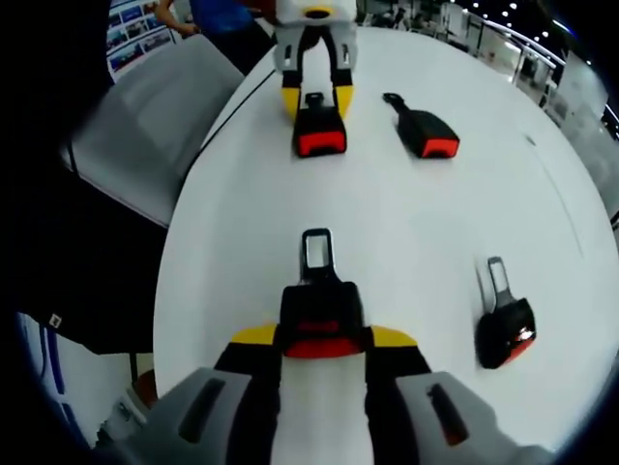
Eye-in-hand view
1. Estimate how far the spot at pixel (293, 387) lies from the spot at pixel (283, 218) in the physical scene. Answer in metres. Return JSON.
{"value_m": 0.13}
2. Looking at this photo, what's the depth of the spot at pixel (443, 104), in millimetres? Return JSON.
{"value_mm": 238}
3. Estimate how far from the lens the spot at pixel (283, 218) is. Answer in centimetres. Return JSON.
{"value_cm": 17}
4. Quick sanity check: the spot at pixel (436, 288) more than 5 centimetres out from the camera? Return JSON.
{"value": true}
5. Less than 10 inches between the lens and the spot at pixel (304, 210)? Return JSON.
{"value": true}
